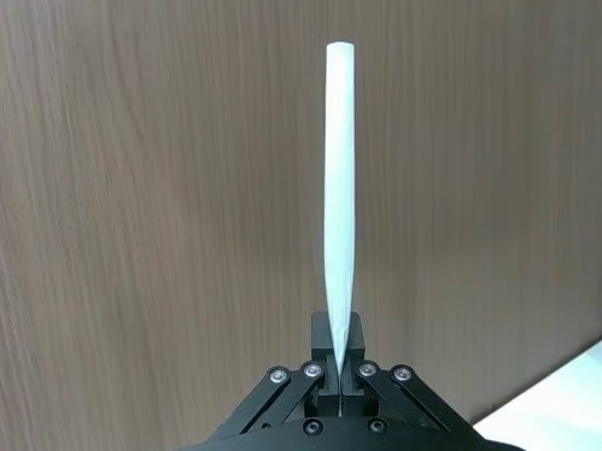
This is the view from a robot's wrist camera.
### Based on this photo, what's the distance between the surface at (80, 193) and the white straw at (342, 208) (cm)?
14.1

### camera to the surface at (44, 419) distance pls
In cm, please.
23.6

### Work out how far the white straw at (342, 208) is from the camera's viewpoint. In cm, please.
17.0

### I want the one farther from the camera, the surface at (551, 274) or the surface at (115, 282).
surface at (551, 274)

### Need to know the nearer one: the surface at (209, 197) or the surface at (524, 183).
surface at (209, 197)

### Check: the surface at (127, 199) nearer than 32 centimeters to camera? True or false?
true

